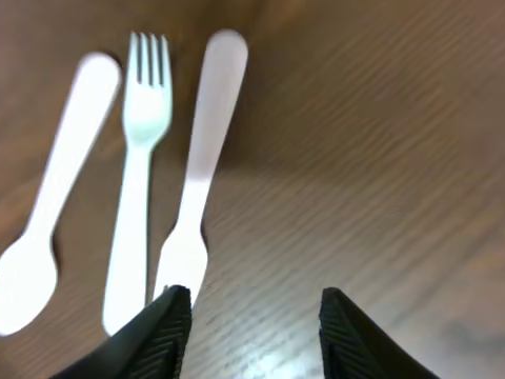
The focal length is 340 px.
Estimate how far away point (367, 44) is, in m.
0.177
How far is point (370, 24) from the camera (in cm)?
17.7
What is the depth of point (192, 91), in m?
0.184
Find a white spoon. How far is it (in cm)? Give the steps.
Pixel: (40, 237)
Opposite edges: (1, 336), (112, 58)
Apparent span = √((112 - 1)² + (336 - 58)²) = 299 px
Physical span ≈ 17.1 cm
Depth = focal length · physical span / apparent span = 340 · 17.1 / 299 = 19.4 cm
